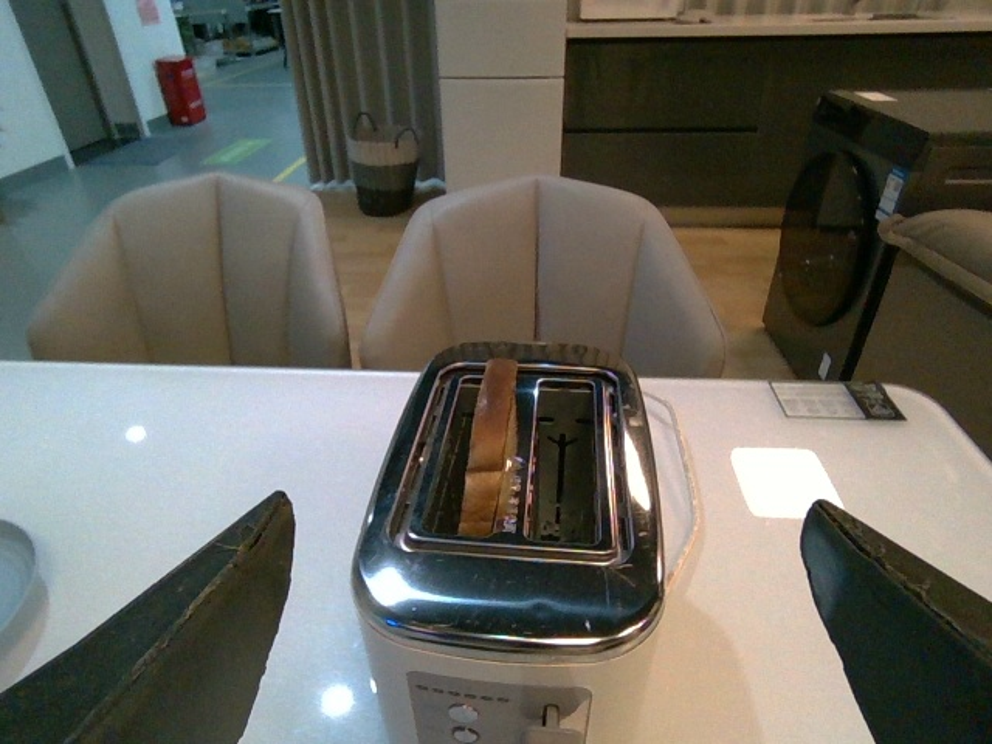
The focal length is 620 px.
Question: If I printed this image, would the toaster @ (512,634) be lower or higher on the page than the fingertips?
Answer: lower

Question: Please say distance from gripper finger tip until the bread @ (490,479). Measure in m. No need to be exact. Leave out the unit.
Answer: 0.23

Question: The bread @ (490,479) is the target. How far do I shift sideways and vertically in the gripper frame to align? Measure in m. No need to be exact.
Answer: left by 0.01 and down by 0.14

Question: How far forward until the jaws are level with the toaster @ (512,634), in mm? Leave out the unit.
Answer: 102

